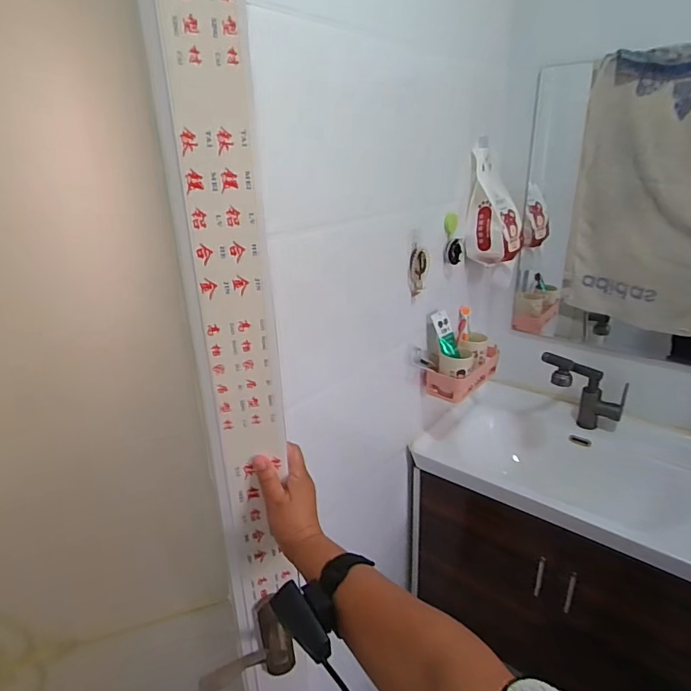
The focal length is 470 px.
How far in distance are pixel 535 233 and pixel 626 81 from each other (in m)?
0.44

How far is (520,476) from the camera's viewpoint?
1336 mm

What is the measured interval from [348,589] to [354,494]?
0.97 m

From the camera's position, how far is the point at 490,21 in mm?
1272

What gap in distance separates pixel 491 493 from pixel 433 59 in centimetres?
122.4

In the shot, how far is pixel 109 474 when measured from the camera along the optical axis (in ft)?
2.42

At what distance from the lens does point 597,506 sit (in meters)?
1.24

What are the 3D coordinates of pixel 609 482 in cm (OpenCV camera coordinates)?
(69.7, 36.0, 123.7)

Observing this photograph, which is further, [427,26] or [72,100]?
[427,26]

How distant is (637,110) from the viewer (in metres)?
1.09

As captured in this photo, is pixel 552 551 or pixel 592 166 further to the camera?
pixel 592 166

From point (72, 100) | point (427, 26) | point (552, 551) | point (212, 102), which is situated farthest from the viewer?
point (427, 26)

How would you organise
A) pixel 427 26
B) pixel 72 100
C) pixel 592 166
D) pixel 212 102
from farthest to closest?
pixel 427 26, pixel 592 166, pixel 72 100, pixel 212 102

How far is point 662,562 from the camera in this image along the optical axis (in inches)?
35.65

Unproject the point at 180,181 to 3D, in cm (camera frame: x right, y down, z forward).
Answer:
(-14.4, -14.3, 41.3)

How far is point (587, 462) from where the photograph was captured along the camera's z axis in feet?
4.26

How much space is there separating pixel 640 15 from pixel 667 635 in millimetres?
1434

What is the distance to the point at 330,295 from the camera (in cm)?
170.3

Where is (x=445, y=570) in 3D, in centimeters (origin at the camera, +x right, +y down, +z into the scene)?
(28.7, 64.8, 136.2)

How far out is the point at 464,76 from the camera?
1352 mm

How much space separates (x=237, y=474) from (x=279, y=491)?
2.04 inches

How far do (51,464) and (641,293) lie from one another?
133.1cm

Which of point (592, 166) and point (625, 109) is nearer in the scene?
point (625, 109)
